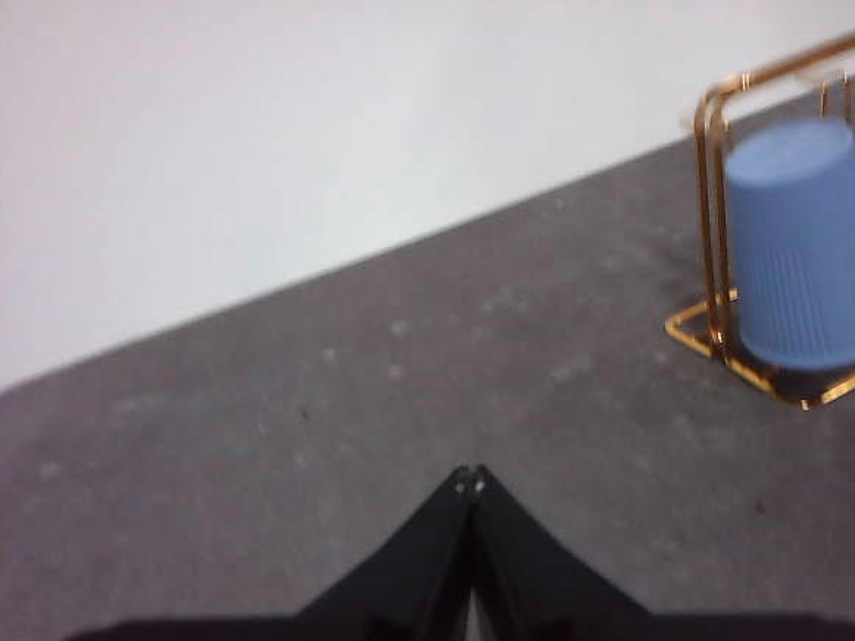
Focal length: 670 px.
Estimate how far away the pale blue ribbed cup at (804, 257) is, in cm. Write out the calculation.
Physical size ~ 12.5 cm
Edges: (767, 129), (837, 367)
Apparent size = sqrt((837 - 767)**2 + (367 - 129)**2) = 248 px
Distance = focal length * physical size / apparent size = 670 * 12.5 / 248 = 33.8 cm
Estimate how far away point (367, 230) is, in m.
0.75
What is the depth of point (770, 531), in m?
0.32
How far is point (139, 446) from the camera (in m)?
0.53
